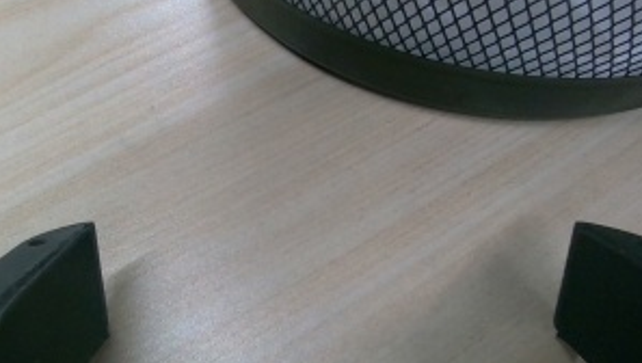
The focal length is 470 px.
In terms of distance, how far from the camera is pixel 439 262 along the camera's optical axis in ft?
0.462

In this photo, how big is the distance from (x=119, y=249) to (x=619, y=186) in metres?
0.160

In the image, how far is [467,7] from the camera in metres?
0.169

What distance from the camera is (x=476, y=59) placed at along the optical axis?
162 millimetres

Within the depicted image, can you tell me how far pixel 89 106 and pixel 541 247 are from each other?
154 mm

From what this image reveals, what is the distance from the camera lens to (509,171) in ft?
0.524

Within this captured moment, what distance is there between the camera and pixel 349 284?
0.441ft

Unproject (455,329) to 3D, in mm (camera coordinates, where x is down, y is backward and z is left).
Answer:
(41, -131, -37)

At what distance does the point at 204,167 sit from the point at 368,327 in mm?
71

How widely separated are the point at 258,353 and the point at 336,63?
0.100 m

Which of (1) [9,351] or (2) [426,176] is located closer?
(1) [9,351]

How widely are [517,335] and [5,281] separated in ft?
0.407

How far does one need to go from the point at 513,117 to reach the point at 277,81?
0.083 m

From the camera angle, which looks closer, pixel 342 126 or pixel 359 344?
pixel 359 344

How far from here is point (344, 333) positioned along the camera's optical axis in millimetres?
127

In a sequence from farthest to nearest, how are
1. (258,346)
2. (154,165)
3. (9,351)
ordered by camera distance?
(154,165)
(258,346)
(9,351)

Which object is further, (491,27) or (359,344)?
(491,27)

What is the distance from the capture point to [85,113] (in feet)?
0.511

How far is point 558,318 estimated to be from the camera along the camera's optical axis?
0.384ft

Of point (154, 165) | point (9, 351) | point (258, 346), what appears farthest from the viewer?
point (154, 165)

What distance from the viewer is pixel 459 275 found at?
0.139 metres

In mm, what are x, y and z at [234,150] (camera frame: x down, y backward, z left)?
(-10, -154, 29)

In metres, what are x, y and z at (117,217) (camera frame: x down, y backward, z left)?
(0.011, -0.138, 0.062)
